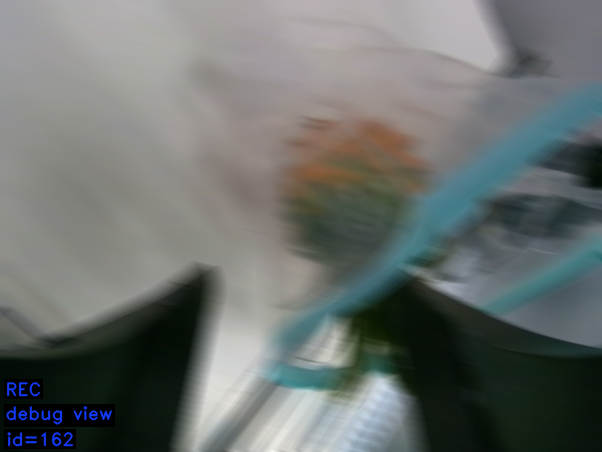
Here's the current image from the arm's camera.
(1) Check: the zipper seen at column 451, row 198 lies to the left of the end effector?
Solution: no
